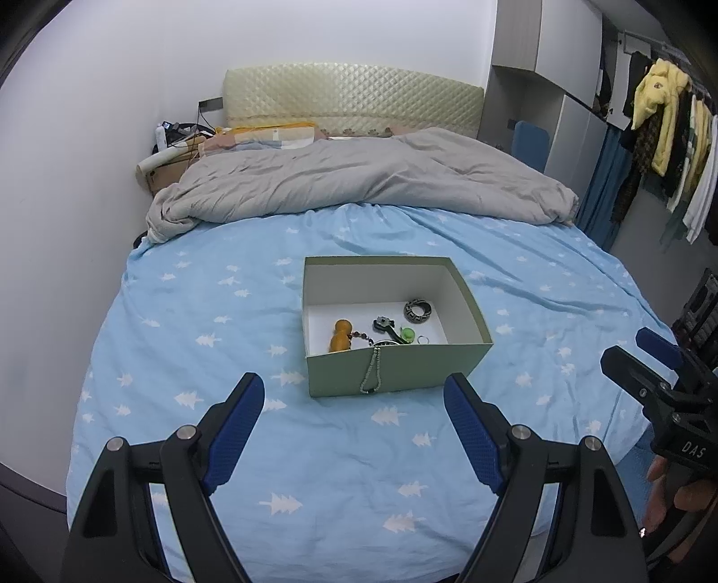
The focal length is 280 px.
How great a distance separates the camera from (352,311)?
0.49m

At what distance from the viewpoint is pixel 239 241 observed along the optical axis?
626 mm

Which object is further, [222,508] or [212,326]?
[212,326]

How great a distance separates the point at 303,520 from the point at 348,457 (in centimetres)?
10.3

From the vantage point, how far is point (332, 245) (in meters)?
0.63

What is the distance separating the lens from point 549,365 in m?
0.42

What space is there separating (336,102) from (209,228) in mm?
1314

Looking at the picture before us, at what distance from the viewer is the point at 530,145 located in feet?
4.43

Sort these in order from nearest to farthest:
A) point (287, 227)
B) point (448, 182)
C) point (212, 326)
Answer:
point (212, 326) → point (287, 227) → point (448, 182)

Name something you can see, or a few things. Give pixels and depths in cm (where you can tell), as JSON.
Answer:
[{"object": "dark patterned bangle", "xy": [418, 311]}, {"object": "green box", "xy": [395, 367], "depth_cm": 34.0}, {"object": "quilted headboard", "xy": [354, 96], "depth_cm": 139.9}, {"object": "beaded chain", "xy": [372, 372]}, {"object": "orange gourd pendant", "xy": [340, 335], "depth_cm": 42.5}, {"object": "grey duvet", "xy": [359, 184], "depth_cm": 74.7}]

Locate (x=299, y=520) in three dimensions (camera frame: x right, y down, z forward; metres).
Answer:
(-0.063, 0.255, 0.244)

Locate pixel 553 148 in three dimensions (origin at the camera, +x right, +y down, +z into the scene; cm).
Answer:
(143.8, -109.9, 136.2)

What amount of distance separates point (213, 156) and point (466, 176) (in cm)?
111.8

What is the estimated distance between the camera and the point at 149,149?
110.1cm

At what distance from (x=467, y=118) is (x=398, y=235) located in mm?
1639

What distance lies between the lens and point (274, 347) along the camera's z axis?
425 mm

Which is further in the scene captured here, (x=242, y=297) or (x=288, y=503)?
(x=242, y=297)

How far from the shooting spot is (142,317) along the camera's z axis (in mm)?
433
